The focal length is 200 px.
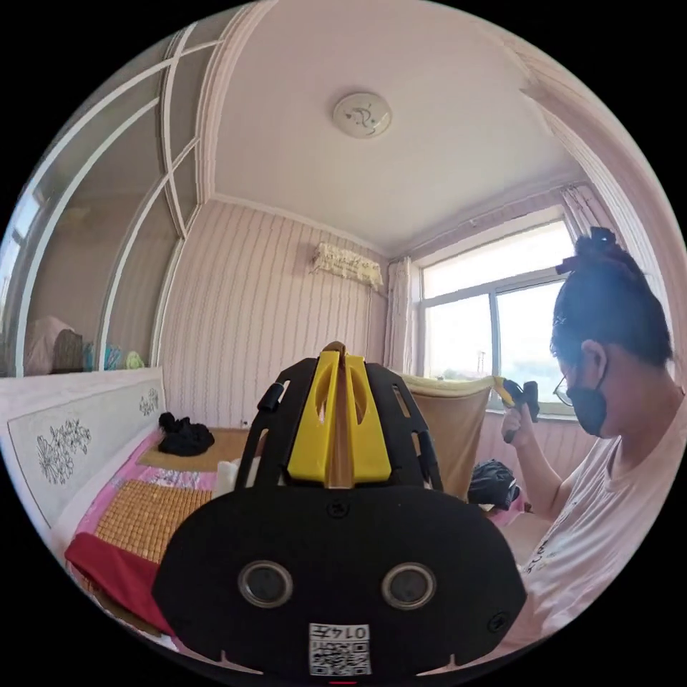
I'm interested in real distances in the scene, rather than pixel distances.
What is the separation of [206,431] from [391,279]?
313.7cm

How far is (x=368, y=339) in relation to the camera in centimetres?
285.9

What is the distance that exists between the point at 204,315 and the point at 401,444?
7.374ft

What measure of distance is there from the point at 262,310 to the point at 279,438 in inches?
88.67

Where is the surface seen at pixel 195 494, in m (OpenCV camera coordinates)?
(-0.776, 0.734, 0.706)

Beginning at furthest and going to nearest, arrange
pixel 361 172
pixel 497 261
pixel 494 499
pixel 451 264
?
pixel 451 264
pixel 497 261
pixel 361 172
pixel 494 499

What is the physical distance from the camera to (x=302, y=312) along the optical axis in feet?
7.680

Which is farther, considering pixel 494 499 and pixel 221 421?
pixel 221 421

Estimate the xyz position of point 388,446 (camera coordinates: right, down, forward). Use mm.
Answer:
(16, 35, 68)

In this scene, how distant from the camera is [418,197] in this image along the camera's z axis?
1.798 metres

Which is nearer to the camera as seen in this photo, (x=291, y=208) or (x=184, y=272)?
(x=184, y=272)

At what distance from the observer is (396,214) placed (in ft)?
7.047

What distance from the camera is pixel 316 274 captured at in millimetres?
2446

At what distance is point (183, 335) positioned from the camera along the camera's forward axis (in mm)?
1612

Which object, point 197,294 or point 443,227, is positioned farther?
point 443,227

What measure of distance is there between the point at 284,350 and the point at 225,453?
1.253m

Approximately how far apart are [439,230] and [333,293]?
1730mm

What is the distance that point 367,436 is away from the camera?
7.2cm

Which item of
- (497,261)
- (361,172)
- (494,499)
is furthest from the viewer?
(497,261)

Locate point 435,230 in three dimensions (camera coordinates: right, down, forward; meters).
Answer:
(1.254, -1.693, 2.370)

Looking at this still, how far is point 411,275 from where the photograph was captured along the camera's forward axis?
2.859m

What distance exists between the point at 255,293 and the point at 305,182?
132.1cm

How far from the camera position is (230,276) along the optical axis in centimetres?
187.9
